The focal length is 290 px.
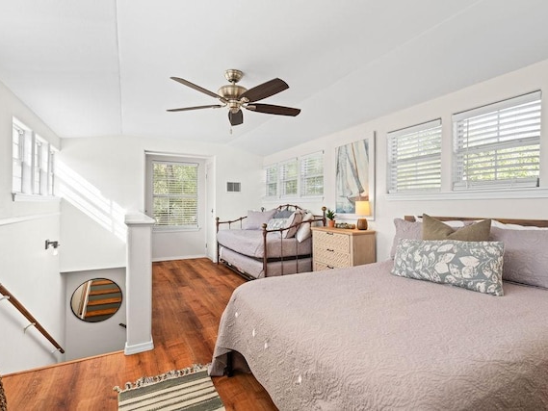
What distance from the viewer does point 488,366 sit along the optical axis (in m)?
0.94

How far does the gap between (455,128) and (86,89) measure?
3607mm

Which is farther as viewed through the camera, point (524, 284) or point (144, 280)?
point (144, 280)

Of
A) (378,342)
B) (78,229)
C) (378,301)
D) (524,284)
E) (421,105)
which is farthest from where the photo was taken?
(78,229)

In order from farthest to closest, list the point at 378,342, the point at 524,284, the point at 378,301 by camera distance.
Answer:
the point at 524,284 → the point at 378,301 → the point at 378,342

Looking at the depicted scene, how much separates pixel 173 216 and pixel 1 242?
379 centimetres

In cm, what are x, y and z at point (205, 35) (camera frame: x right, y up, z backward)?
(-51, 126, -213)

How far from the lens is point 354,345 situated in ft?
3.56

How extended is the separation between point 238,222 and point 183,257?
4.63 ft

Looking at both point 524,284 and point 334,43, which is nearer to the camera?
point 524,284

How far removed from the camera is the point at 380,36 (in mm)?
2167

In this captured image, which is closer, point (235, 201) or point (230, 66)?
point (230, 66)

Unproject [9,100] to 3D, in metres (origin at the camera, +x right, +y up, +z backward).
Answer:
(-2.41, 0.95, -2.61)

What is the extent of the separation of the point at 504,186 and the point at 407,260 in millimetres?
1164

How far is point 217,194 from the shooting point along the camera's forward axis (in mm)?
5904

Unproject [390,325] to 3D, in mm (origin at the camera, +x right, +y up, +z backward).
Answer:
(500, -517, -1242)

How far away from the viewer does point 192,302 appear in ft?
11.2

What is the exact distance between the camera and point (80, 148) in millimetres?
4761

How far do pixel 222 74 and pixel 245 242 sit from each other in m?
2.39

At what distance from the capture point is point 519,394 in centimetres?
94

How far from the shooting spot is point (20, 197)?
287 cm

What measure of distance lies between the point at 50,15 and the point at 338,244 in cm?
323

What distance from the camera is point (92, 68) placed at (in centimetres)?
243
